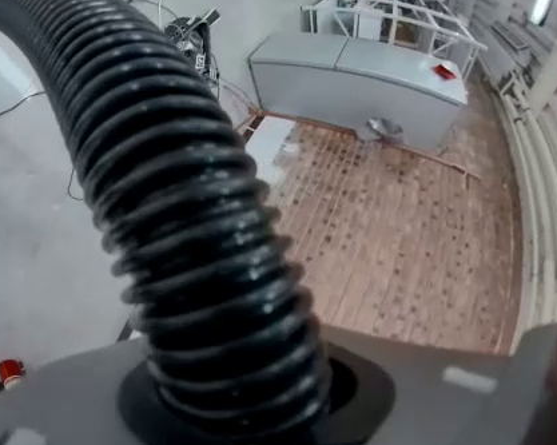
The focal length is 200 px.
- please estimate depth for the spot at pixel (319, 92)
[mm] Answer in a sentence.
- The distance between the lens and the spot at pixel (319, 92) is 1343 millimeters.
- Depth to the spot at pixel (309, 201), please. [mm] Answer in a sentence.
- The spot at pixel (309, 201) has a depth from the camera of 1393 millimeters.
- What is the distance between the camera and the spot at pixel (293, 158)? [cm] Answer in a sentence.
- Measured from the camera, the spot at pixel (293, 158) is 154 centimeters away.
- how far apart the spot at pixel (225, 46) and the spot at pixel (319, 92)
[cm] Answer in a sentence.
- Measured point to point, the spot at pixel (225, 46) and the spot at pixel (319, 92) are 74 centimeters apart.
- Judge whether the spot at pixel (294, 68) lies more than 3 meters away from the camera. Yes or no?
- No.
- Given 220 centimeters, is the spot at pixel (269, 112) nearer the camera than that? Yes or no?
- Yes.
